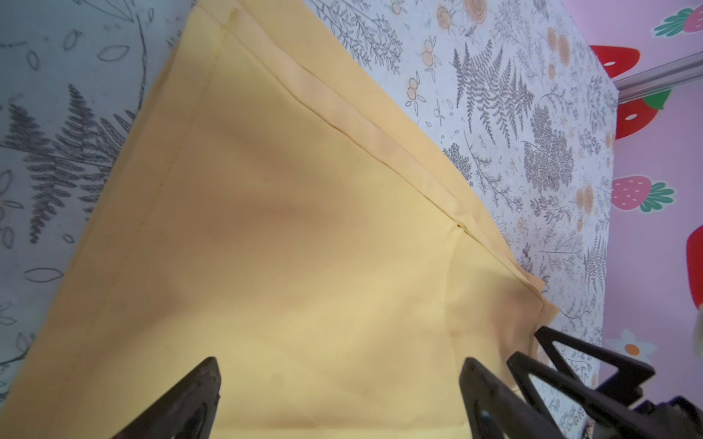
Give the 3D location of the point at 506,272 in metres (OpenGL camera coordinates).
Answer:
(0.175, -0.043, -0.260)

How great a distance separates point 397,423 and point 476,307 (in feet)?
0.381

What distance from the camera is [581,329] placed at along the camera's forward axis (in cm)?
39.8

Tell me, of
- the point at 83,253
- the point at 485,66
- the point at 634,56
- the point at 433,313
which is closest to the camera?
the point at 83,253

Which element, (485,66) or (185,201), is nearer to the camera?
(185,201)

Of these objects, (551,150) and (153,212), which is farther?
(551,150)

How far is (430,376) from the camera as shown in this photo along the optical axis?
0.191m

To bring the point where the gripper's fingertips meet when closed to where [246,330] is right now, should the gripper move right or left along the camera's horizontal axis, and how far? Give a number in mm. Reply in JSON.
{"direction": "left", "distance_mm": 49}

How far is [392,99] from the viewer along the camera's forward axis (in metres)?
0.185

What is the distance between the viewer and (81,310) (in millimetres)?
99

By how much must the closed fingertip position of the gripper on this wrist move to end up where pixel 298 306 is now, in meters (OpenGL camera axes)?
(-0.024, 0.010, -0.046)

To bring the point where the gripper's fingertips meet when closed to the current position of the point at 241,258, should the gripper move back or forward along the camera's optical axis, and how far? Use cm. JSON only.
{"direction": "forward", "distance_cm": 3.4}

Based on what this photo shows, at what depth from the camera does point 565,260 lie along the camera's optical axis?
1.177 ft

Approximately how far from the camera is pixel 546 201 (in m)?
0.322

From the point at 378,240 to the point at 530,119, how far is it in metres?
0.275

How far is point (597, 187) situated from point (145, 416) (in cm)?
61.5

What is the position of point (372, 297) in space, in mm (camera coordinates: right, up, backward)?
(20, -43, -163)

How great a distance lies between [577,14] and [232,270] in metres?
0.595

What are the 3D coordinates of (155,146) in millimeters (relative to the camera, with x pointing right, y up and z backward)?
(-86, 36, -112)

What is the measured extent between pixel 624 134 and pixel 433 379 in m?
0.638

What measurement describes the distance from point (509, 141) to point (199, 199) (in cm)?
30.9

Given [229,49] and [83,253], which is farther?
[229,49]

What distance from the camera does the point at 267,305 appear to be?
0.133 meters

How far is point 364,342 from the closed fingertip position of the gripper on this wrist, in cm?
7.0

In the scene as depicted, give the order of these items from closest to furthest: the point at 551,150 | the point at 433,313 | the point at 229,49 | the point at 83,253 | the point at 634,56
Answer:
the point at 83,253 → the point at 229,49 → the point at 433,313 → the point at 551,150 → the point at 634,56

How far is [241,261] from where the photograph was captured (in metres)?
0.128

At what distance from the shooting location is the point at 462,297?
0.214 meters
